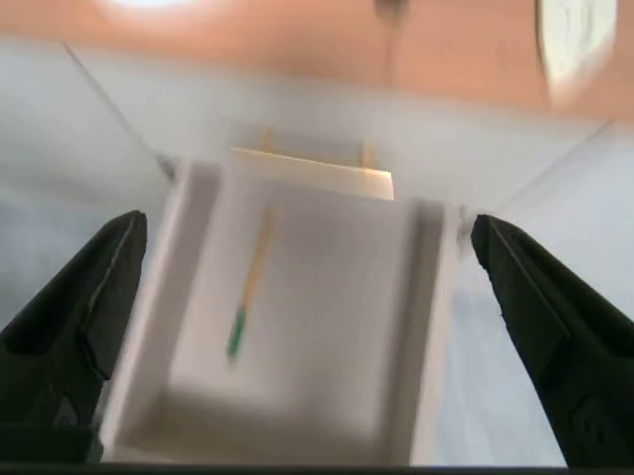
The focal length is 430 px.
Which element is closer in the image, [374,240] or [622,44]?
[622,44]

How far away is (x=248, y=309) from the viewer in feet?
2.11

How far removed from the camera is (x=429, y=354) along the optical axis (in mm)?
514

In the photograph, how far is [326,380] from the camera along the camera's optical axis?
61.8 cm

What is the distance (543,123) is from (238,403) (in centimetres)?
51.2

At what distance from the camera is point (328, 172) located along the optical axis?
16.97 inches

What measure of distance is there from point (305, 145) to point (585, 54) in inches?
8.40

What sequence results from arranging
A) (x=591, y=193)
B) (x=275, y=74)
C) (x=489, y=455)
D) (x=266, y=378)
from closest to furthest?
1. (x=275, y=74)
2. (x=591, y=193)
3. (x=266, y=378)
4. (x=489, y=455)

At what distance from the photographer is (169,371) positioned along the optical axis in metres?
0.59

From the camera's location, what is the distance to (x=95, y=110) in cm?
38.6

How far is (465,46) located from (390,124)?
0.07 m

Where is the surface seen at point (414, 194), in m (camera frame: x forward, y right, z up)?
(0.460, 0.100, 0.045)

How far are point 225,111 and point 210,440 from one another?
467mm

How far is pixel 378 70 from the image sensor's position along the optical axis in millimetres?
294

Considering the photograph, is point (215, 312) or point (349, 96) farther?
point (215, 312)

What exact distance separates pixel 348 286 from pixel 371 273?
0.04 m

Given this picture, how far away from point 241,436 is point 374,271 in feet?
1.01

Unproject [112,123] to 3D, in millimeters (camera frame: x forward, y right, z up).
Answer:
(408, -201, 113)

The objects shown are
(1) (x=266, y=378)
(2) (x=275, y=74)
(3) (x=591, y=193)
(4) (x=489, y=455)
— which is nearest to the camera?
(2) (x=275, y=74)

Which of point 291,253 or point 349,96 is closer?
point 349,96

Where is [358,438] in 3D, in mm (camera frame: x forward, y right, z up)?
(596, 56, -275)

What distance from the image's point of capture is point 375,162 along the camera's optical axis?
0.40 meters

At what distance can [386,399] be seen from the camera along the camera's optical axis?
24.05 inches
